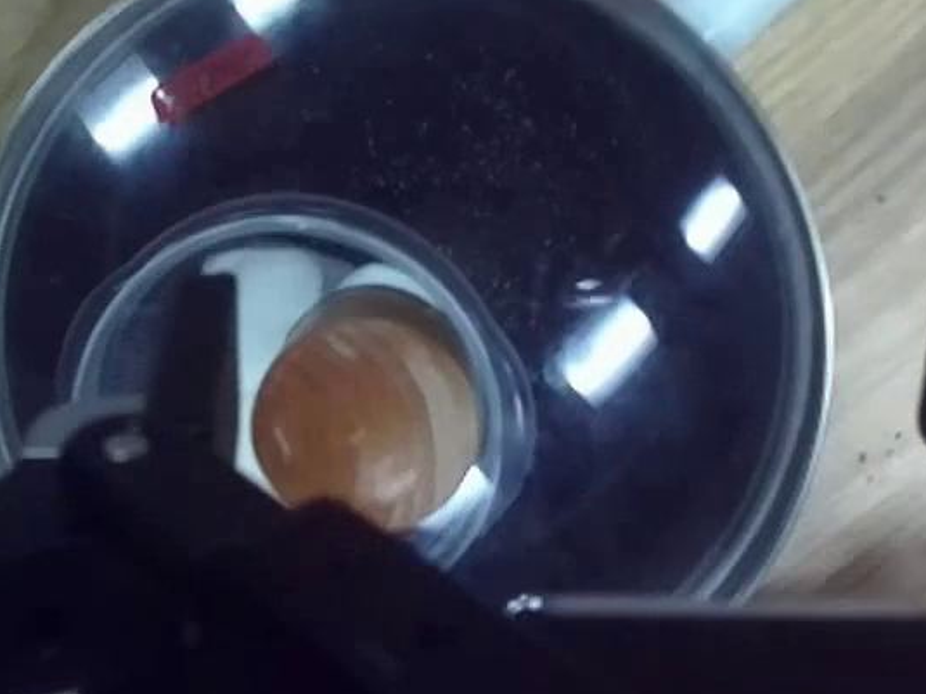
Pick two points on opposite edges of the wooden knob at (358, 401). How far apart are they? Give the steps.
Physical span ≈ 3.2 cm
Edge pixels: (265, 378), (476, 432)
Span in the image = √((476 - 265)² + (432 - 378)²) = 218 px
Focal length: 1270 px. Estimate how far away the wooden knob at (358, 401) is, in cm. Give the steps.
Depth = focal length × physical span / span in the image = 1270 × 3.2 / 218 = 18.6 cm
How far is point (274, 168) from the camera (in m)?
0.241
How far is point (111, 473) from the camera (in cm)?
11.0
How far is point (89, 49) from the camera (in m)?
0.232
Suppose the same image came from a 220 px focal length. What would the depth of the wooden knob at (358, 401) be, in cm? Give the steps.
Depth = focal length × physical span / span in the image = 220 × 3.2 / 218 = 3.2 cm
